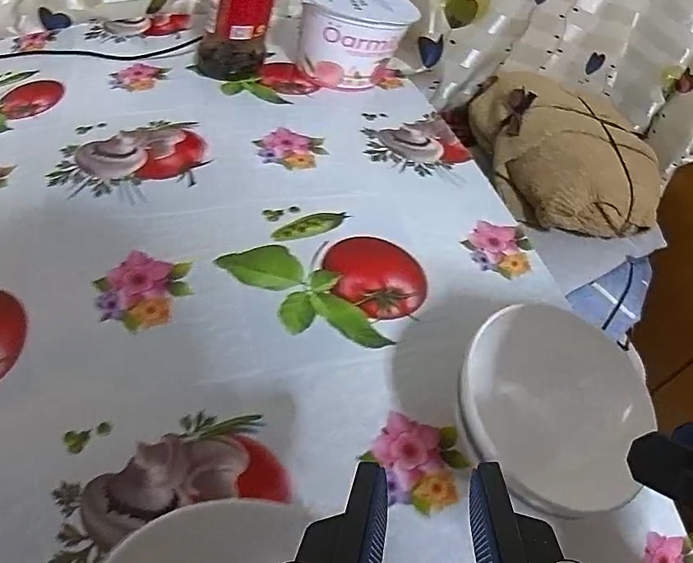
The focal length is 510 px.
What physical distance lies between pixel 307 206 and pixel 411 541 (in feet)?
0.731

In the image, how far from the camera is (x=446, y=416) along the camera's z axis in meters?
0.262

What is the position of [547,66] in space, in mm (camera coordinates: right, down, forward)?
(304, -354, 714)

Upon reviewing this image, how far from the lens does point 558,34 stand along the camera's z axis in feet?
2.178

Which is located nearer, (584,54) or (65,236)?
(65,236)

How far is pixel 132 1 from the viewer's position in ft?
1.512

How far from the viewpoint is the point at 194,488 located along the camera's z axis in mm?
210

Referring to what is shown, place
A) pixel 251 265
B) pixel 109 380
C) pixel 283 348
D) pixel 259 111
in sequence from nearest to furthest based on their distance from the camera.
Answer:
pixel 109 380, pixel 283 348, pixel 251 265, pixel 259 111

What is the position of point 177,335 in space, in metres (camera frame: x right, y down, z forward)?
(-0.090, 0.026, 0.258)

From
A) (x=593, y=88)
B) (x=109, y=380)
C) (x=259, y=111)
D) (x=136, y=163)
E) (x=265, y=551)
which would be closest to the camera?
(x=265, y=551)

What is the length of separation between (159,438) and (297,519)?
0.339ft

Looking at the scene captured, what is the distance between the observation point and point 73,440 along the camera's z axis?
20.9 cm

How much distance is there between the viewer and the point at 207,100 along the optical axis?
407mm

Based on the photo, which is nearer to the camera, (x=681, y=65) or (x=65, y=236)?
(x=65, y=236)

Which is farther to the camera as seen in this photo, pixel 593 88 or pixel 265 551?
pixel 593 88

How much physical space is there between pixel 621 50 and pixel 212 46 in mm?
673

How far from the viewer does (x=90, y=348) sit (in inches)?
9.50

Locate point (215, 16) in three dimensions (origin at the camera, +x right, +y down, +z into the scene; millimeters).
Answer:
(-119, -230, 386)

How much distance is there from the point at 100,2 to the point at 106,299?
0.387 metres

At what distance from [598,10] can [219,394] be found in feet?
2.497

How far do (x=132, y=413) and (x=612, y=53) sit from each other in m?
0.858

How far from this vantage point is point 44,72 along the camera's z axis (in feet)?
1.307

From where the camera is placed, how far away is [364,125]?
42.9cm
